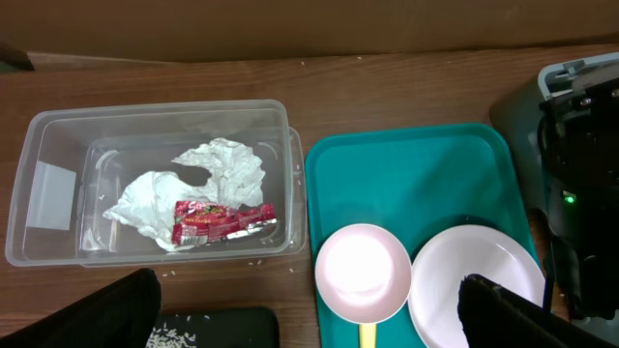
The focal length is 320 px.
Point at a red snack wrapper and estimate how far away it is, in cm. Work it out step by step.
Location: (209, 222)
Endpoints: (175, 223), (276, 223)
Span in the image = 276 - 175 = 101 px
Physical span ≈ 13.3 cm
Depth = focal length · physical span / span in the image = 320 · 13.3 / 101 = 42.1 cm
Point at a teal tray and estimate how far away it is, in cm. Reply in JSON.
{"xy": [416, 180], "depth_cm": 46.6}
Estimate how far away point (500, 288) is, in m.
0.081
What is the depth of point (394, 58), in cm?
52.3
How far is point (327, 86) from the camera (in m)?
0.509
